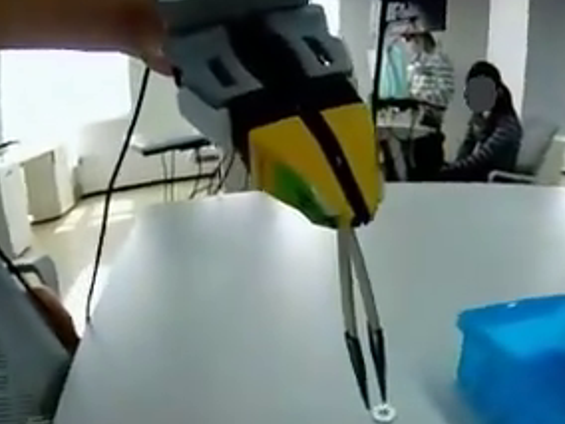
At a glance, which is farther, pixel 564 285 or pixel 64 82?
pixel 64 82

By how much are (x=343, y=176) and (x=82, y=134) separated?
4.721 metres

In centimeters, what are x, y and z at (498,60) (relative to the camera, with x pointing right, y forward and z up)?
(215.0, 392.5, 177.0)

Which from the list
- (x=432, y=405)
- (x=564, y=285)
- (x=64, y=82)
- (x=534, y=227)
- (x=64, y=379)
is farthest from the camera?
(x=64, y=82)

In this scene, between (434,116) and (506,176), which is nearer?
(506,176)

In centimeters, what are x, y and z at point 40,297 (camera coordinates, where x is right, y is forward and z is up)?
(-45.5, 68.1, -12.1)

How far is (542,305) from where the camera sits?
262mm

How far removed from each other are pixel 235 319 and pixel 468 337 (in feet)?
0.667

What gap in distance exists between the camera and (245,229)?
23.67 inches

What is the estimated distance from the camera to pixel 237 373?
11.37 inches

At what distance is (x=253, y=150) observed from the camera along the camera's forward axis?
155 millimetres

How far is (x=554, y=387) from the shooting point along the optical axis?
9.22 inches

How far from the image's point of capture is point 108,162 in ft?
14.262

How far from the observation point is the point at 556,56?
3551mm

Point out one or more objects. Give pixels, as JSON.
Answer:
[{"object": "tweezers", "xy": [359, 307]}]

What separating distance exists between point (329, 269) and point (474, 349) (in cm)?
23.0

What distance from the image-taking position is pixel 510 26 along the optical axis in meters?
3.694

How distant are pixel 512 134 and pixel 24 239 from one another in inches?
143.42
